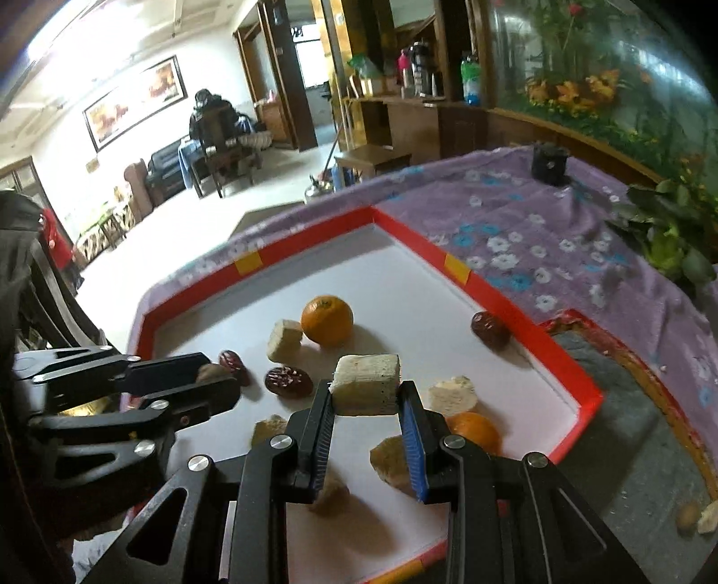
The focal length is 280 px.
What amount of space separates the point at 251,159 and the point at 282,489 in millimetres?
3689

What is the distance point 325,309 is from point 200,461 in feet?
0.39

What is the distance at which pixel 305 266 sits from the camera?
0.827 ft

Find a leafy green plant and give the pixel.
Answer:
[669,229]

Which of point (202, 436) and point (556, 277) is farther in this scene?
point (556, 277)

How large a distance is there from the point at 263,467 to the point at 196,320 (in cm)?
21.2

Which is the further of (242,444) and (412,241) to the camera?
(412,241)

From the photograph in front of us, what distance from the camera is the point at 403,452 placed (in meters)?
0.12

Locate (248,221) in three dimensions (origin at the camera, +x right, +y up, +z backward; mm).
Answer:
(-421, 366, -928)

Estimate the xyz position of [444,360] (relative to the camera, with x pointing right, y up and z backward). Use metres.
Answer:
(0.051, -0.025, -0.166)

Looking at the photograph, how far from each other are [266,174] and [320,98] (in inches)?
71.31

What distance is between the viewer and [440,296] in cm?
20.2

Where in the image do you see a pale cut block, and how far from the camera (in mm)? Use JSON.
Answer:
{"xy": [367, 384], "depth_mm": 107}

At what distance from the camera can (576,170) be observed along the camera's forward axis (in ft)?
1.17

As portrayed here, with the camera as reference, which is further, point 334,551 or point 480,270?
point 480,270

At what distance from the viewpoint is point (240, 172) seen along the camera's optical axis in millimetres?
2782

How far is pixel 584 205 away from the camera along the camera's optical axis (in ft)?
0.93

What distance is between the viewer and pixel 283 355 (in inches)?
6.53

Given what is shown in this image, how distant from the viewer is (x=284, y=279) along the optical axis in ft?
0.80
